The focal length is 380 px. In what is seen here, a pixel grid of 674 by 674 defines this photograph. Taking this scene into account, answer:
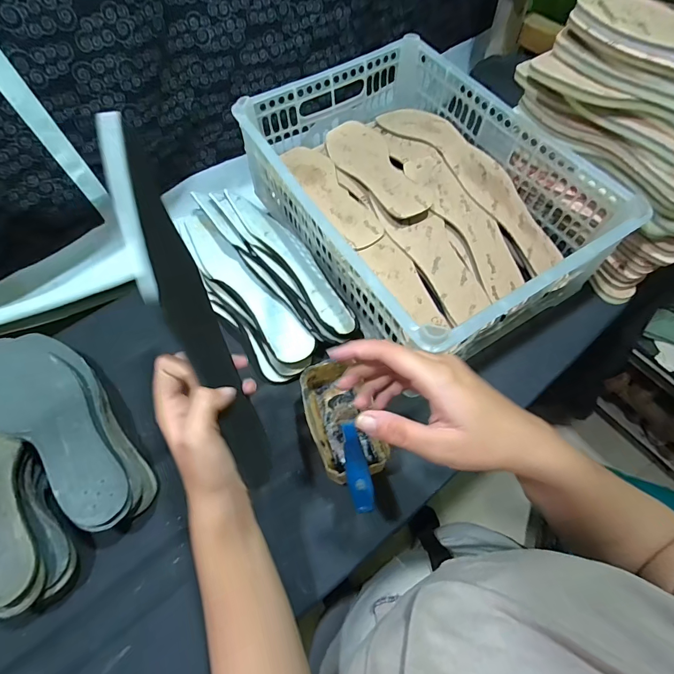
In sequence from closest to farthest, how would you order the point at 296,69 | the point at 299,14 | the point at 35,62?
1. the point at 35,62
2. the point at 299,14
3. the point at 296,69

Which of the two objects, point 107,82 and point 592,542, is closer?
point 592,542

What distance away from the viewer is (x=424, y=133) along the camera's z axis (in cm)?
56.7

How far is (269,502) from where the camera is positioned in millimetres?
421

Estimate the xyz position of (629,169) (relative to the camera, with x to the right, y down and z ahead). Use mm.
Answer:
(335, -192, 436)

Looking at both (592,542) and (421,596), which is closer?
(421,596)

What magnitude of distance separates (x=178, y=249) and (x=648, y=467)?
152.8 centimetres

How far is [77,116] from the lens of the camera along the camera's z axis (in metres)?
0.512

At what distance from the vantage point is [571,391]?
1321 mm

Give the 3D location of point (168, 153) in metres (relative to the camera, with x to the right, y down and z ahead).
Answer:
(-0.284, -0.309, 0.641)

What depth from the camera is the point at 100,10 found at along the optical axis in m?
0.455

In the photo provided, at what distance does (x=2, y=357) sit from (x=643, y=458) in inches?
63.36

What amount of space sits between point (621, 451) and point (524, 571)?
1331mm

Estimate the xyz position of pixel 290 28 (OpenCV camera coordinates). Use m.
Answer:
(-0.074, -0.489, 0.604)

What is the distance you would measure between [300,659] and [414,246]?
43.3 centimetres

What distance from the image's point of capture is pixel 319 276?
52.0cm

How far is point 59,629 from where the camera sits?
0.381m

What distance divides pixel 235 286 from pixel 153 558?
327 millimetres

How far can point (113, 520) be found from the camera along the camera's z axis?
373 millimetres

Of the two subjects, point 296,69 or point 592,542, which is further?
point 296,69

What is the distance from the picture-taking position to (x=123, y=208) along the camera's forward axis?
0.771 ft

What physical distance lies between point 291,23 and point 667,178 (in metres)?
0.569

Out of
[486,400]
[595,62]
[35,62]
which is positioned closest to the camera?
[486,400]
